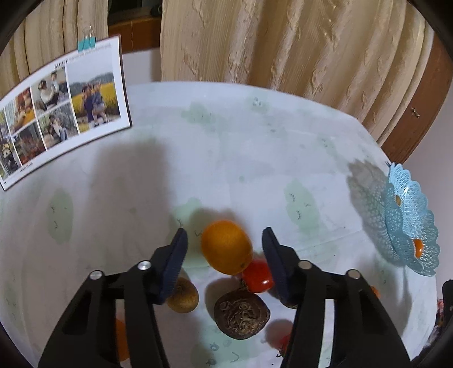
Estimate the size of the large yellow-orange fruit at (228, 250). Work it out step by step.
True size ≈ 4.1 cm
Endpoints: (207, 226), (245, 268)
Apparent size = √((245 - 207)² + (268 - 226)²) = 57 px
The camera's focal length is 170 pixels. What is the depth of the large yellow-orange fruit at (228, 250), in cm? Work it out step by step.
Distance from the camera = focal length × true size / apparent size = 170 × 4.1 / 57 = 12.2 cm
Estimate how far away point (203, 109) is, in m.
0.265
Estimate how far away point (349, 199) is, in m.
0.203
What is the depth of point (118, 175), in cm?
17.1
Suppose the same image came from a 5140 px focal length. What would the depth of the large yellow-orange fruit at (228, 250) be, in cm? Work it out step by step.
Distance from the camera = focal length × true size / apparent size = 5140 × 4.1 / 57 = 369.7 cm
